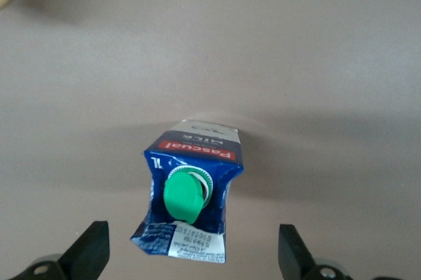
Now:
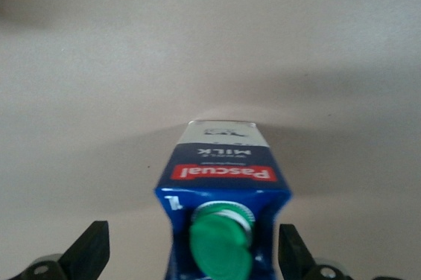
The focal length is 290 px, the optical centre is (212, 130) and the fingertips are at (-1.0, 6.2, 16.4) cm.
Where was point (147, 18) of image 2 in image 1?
[160, 29]
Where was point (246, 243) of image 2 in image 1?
[204, 197]
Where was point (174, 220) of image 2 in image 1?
[155, 175]
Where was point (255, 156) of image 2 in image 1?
[226, 145]
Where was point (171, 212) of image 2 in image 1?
[153, 169]
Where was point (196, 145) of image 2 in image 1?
[182, 132]
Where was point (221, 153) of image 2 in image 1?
[200, 140]
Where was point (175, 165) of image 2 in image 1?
[163, 140]
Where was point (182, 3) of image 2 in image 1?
[191, 21]
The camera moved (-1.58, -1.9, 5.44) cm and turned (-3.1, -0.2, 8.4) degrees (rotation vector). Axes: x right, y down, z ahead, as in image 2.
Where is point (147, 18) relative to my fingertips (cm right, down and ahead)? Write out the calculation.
Match in image 1: (160, 29)
Lens distortion: small
Without the rotation = (160, 29) rotated by (3.1, 0.2, -8.4) degrees = (144, 20)
Disparity in x = 144 − 147 = -3 px, too small to triangulate
Estimated depth ≈ 30.7 cm
Right of the camera = (x − centre x) × depth ÷ focal length = (147 − 212) × 30.7 ÷ 290 = -6.9 cm
Down from the camera = (y − centre y) × depth ÷ focal length = (18 − 130) × 30.7 ÷ 290 = -11.9 cm
From the fingertips = (right, down, depth) − fingertips = (-6.9, -11.9, 30.7) − (-1.0, 6.2, 16.4) = (-5.9, -18.1, 14.3) cm
Between the fingers? no
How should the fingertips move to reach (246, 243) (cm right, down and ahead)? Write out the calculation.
Match in image 1: (204, 197)
Lens distortion: small
Without the rotation = (204, 197) rotated by (3.1, 0.2, -8.4) degrees = (214, 181)
Disparity in y = 181 − 243 = -62 px
Pixels from centre = 181 − 130 = 51 px
Depth = (focal length × move down − pixels from centre × move ahead) ÷ disparity = (290 × (-1.9) − 51 × 5.44) ÷ (-62) = (-551 − 277.44) ÷ (-62) = -828.44 ÷ (-62) = 13.4 cm
Right of the camera = (x − centre x) × depth ÷ focal length = (246 − 212) × 13.4 ÷ 290 = 1.6 cm
Down from the camera = (y − centre y) × depth ÷ focal length = (243 − 130) × 13.4 ÷ 290 = 5.2 cm
From the fingertips = (right, down, depth) − fingertips = (1.6, 5.2, 13.4) − (-1.0, 6.2, 16.4) = (2.6, -1.0, -3.0) cm
Between the fingers? maybe
